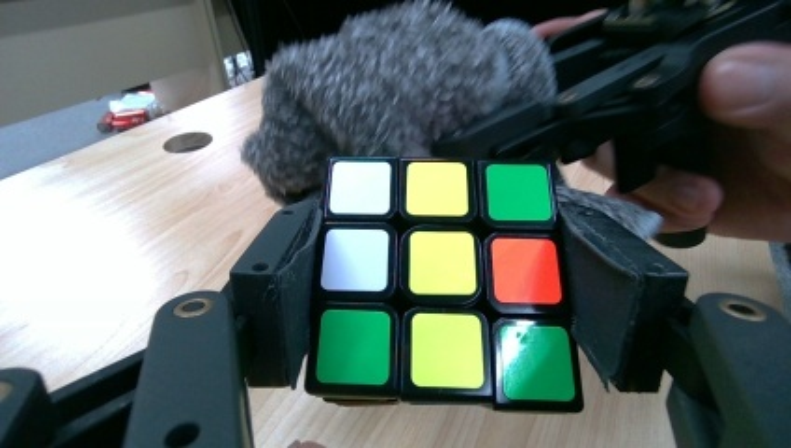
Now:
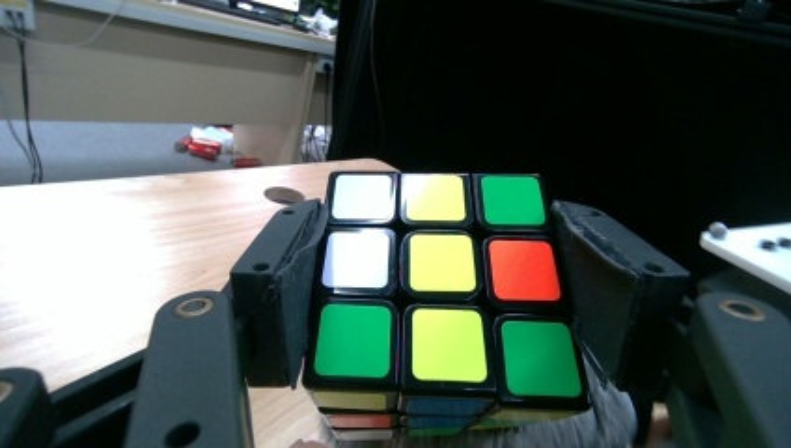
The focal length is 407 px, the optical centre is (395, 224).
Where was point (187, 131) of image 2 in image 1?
[105, 107]
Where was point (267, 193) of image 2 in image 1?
[169, 143]
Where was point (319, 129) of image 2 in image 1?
[243, 58]
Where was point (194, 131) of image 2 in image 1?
[113, 104]
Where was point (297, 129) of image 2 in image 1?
[217, 66]
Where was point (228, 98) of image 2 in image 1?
[125, 55]
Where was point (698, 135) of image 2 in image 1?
out of view
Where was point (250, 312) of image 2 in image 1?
on the gripper
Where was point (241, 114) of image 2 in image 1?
[149, 69]
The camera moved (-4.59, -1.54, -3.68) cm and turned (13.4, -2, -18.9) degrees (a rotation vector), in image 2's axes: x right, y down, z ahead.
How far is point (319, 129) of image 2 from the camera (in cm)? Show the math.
In image 1: (243, 58)
Lens distortion: small
Corrected for the turn = (243, 58) rotated by (-13.4, 2, 18.9) degrees = (311, 127)
Disparity in x = 311 − 319 = -8 px, too small to triangulate
Depth ≈ 204.2 cm
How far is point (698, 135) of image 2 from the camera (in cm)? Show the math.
In image 1: out of view, so can't triangulate
Depth ≈ 83.8 cm
